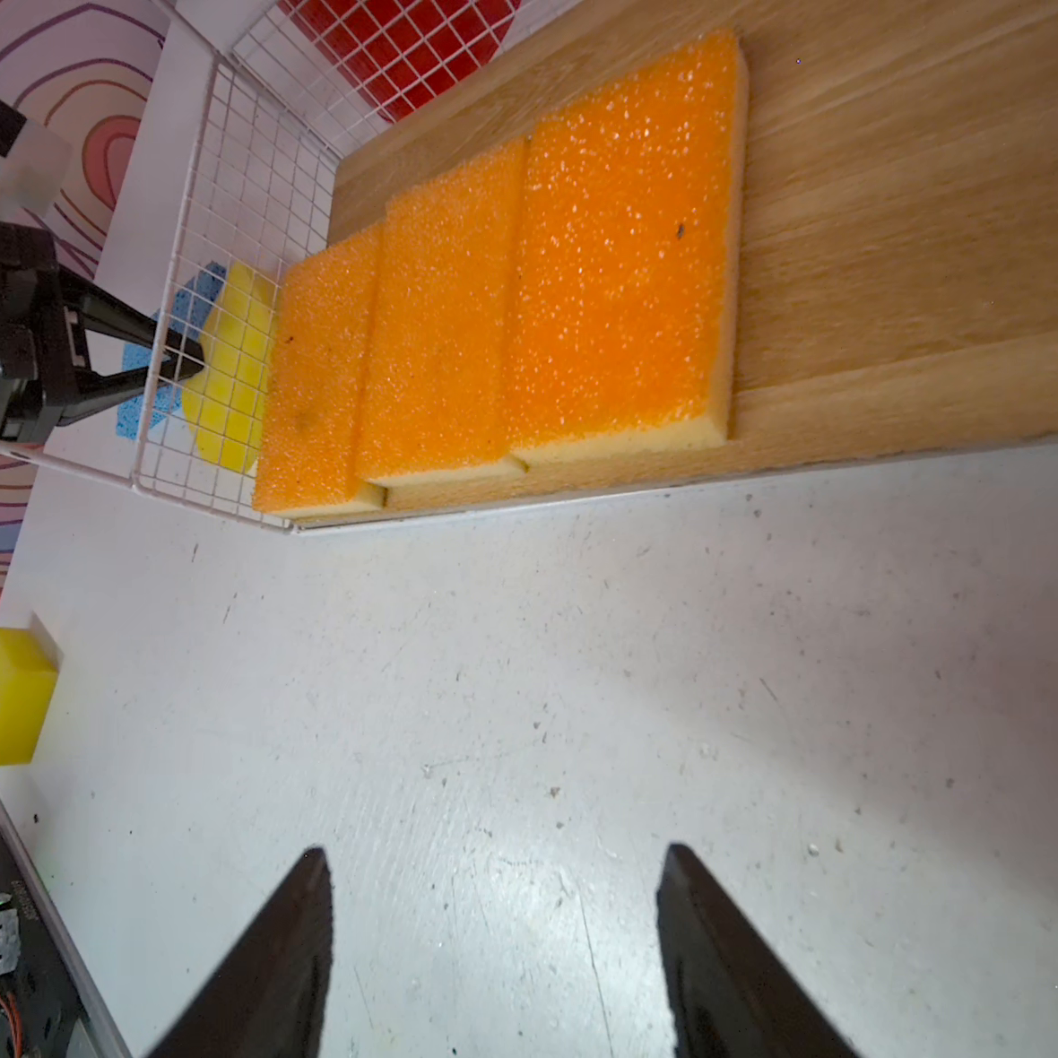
What's the physical length of the orange rectangular foam sponge at <629, 229>, in centimetres? -> 11.5
How much is the width of the orange rectangular foam sponge at <629, 229>, in centimetres? -> 7.1
Give the depth of the yellow sponge at <13, 678> relative to the camera. (Unit: centimetres) -> 44.2
